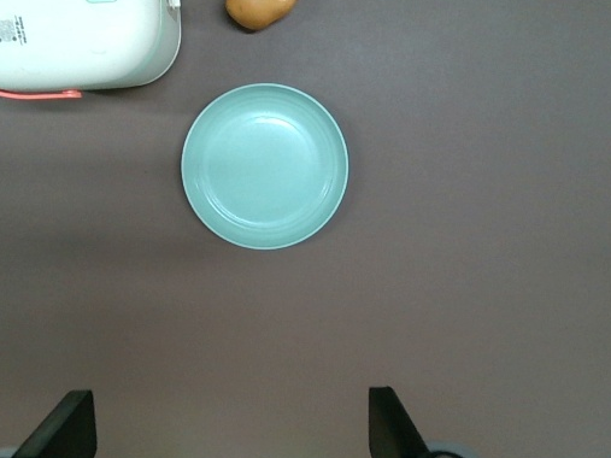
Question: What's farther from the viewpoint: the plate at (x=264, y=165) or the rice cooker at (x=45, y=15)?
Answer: the plate

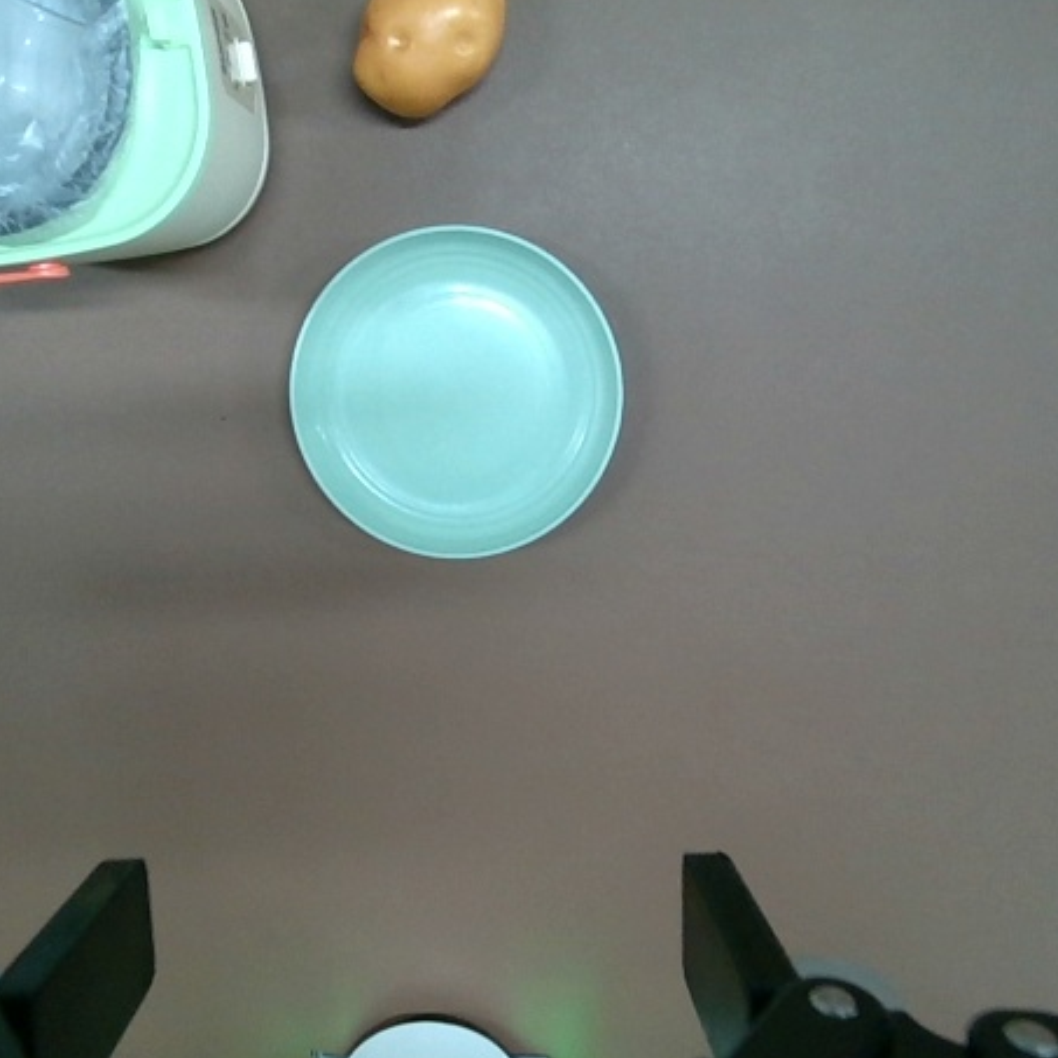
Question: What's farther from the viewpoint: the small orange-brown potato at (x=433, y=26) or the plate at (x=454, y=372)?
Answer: the plate

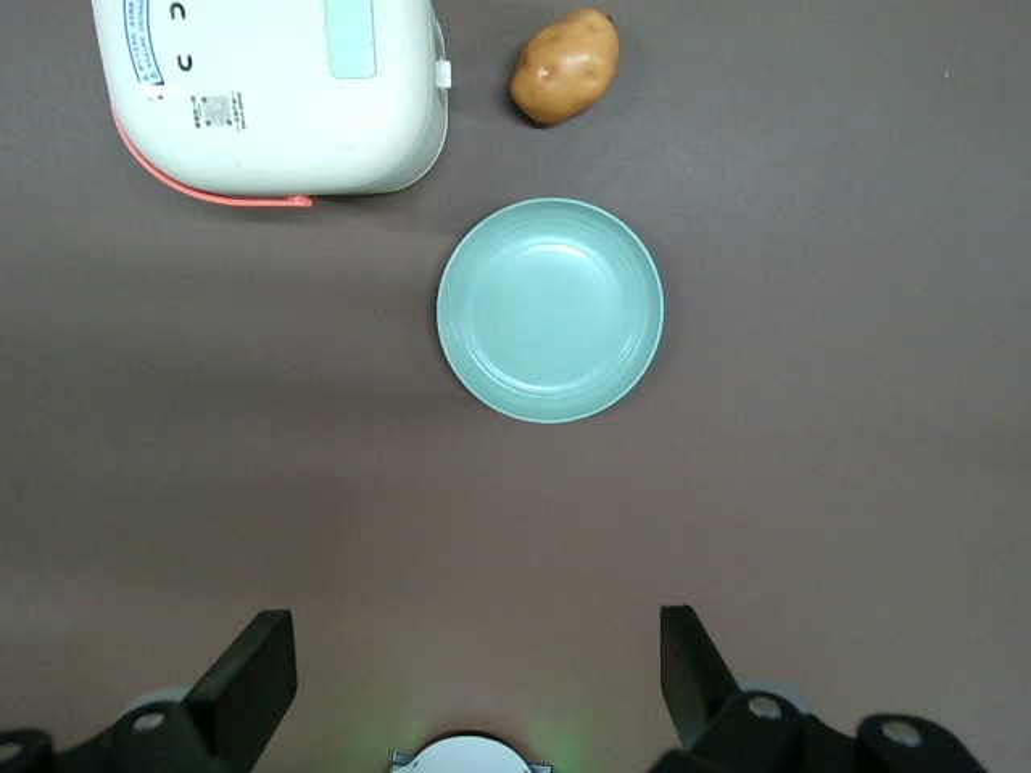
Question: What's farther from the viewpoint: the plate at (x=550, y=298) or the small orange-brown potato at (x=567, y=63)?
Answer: the plate

